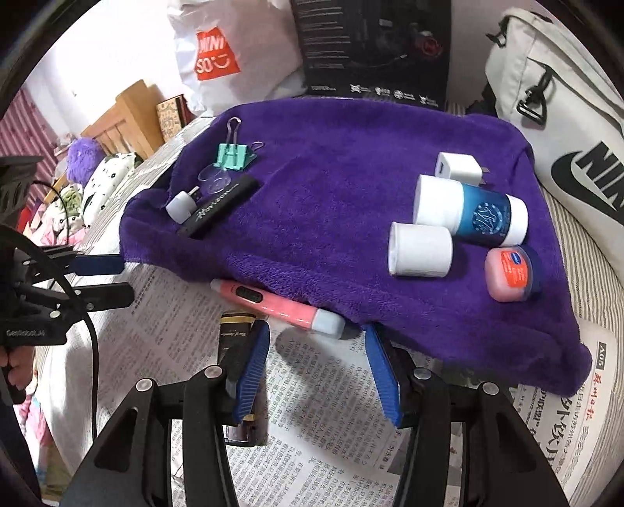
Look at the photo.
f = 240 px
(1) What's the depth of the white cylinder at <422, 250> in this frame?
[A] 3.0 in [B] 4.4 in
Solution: B
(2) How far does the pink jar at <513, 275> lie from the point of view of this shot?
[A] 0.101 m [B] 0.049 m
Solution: A
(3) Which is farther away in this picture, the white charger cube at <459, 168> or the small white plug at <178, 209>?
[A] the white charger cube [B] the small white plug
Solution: B
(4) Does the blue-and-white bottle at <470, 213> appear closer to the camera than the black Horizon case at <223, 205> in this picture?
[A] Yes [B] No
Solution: A
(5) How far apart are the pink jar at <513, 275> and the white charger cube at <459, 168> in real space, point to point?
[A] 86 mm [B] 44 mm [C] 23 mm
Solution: A
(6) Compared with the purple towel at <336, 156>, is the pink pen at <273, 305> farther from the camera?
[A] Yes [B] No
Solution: B
